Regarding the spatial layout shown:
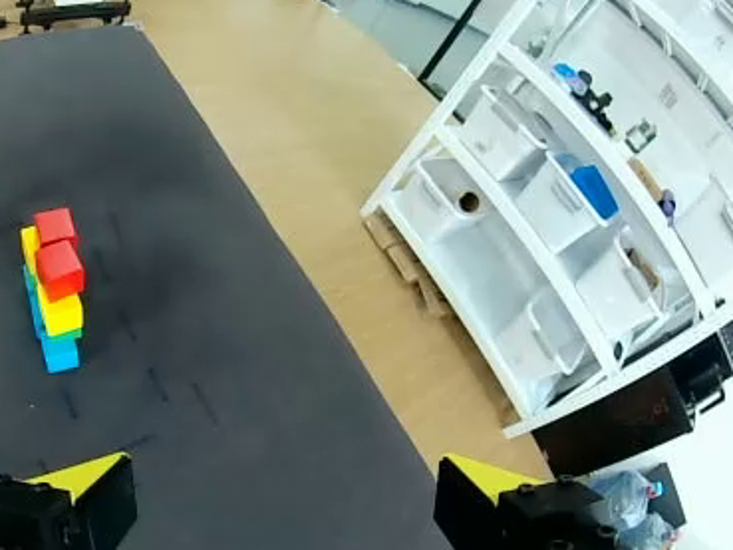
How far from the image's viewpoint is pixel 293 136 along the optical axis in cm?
188.9

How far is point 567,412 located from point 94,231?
4.934 ft

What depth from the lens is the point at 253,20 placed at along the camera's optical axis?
246.0 centimetres

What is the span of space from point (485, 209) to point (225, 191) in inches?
47.21

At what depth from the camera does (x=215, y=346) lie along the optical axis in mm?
389

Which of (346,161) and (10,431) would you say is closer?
(10,431)

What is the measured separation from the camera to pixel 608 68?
4.357ft

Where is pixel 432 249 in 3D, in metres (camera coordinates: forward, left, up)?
(1.658, -0.261, 0.104)

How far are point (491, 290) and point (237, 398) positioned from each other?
148.1 centimetres

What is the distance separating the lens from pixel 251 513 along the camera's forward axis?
0.314m

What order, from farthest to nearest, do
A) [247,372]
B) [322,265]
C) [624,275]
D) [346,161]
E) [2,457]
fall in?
[346,161]
[322,265]
[624,275]
[247,372]
[2,457]

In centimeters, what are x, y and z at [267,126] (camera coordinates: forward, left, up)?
(183.8, 44.1, 70.4)

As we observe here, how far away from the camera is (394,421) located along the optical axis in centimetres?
44.6

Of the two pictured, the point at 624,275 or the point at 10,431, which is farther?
the point at 624,275

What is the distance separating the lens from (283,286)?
1.553 feet

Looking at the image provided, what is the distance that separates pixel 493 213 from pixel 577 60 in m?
0.818

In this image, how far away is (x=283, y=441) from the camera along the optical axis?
0.369 m

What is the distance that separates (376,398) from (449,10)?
127.65 inches

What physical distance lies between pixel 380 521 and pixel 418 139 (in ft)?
4.566

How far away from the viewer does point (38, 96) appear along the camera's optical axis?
0.439m

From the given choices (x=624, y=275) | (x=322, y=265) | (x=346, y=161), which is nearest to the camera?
(x=624, y=275)

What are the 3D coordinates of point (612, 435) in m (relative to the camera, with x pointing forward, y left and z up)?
(1.361, -0.997, -0.591)

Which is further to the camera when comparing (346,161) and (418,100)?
(418,100)
